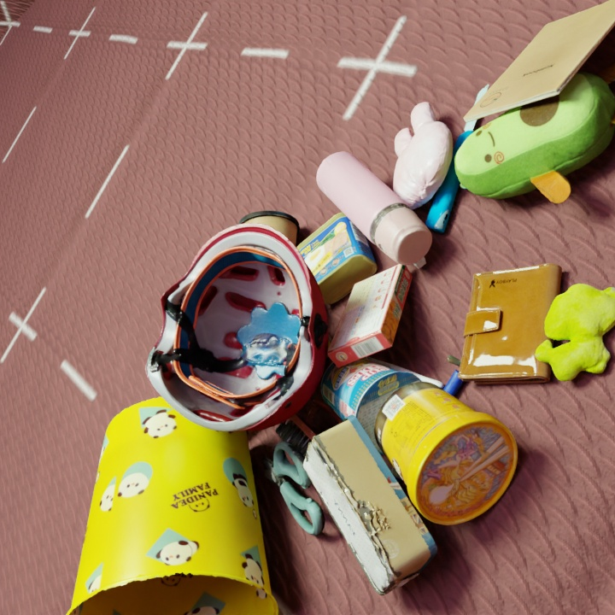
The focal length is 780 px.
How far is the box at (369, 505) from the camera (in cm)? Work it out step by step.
Edges: (325, 431), (412, 578)
Real span across the view ≈ 17.8 cm
Span in pixels = √((412 - 325)² + (578 - 431)²) = 171 px
Depth = focal length · real span / span in pixels = 780 · 17.8 / 171 = 81.2 cm
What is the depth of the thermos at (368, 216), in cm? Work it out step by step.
Edges: (324, 159), (424, 263)
Real span across the view ≈ 18.8 cm
Span in pixels = √((424 - 324)² + (263 - 159)²) = 144 px
Depth = focal length · real span / span in pixels = 780 · 18.8 / 144 = 101.8 cm
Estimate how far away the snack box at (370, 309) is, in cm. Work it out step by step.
Edges: (404, 265), (335, 364)
Real span across the view ≈ 14.7 cm
Span in pixels = √((404 - 335)² + (364 - 265)²) = 121 px
Depth = focal length · real span / span in pixels = 780 · 14.7 / 121 = 94.8 cm
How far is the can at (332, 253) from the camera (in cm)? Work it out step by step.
Edges: (314, 276), (365, 236)
Real span across the view ≈ 8.8 cm
Span in pixels = √((365 - 314)² + (276 - 236)²) = 65 px
Depth = focal length · real span / span in pixels = 780 · 8.8 / 65 = 105.6 cm
